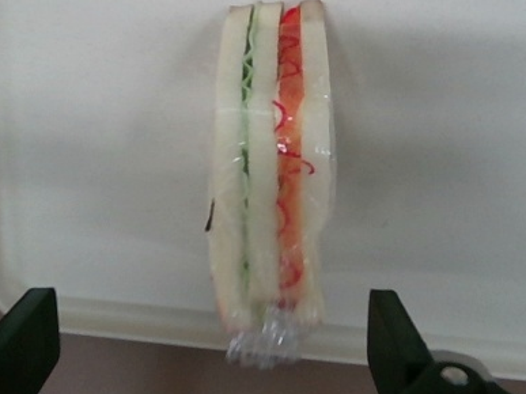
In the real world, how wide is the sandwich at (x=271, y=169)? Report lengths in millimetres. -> 50
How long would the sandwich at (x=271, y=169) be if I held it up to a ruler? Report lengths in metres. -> 0.160
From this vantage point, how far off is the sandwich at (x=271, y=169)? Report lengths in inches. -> 8.4
